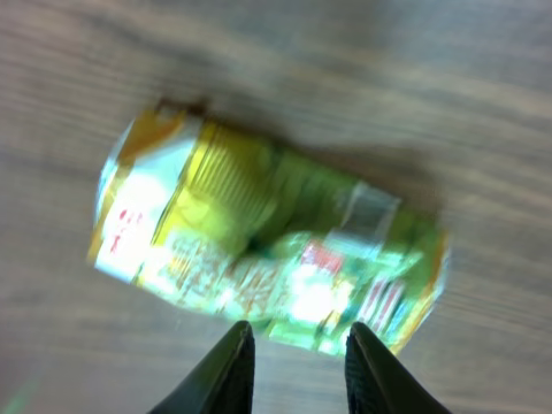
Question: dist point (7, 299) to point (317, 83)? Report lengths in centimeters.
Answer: I get 22.3 centimeters.

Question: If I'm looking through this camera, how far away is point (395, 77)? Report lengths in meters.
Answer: Approximately 0.134 meters.

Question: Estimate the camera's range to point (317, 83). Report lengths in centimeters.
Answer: Estimated at 14.0 centimeters.

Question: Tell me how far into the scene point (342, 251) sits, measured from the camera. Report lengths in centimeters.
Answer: About 13.7 centimeters from the camera.

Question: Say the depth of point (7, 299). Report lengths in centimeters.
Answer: It's about 23.1 centimeters away.

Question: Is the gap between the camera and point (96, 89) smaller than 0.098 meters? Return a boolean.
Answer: False

